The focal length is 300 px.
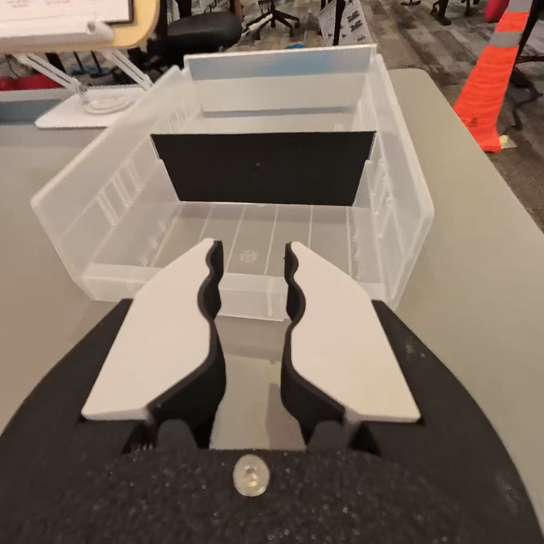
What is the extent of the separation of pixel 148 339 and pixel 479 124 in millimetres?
1965

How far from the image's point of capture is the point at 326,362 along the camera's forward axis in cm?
7.4

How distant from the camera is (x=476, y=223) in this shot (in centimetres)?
28.0

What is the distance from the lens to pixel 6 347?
217 millimetres

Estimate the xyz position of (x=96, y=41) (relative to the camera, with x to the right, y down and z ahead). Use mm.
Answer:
(-225, -293, 363)

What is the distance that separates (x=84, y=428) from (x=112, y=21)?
18.80 inches

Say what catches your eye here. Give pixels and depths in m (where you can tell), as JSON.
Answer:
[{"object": "orange cone", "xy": [500, 59], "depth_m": 1.395}, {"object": "clear bin", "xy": [114, 220]}]

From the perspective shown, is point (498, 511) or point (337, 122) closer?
point (498, 511)

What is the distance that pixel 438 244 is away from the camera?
10.45 inches

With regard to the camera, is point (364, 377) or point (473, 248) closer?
point (364, 377)

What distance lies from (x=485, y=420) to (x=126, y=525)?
6.9cm

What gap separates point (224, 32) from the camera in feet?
4.820

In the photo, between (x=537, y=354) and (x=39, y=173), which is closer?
(x=537, y=354)

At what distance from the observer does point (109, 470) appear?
48mm

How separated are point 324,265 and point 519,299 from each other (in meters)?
0.197

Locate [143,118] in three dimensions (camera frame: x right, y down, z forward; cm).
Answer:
(-11.6, -13.7, 25.7)

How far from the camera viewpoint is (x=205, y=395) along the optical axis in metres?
0.070

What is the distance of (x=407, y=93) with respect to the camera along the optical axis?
478mm
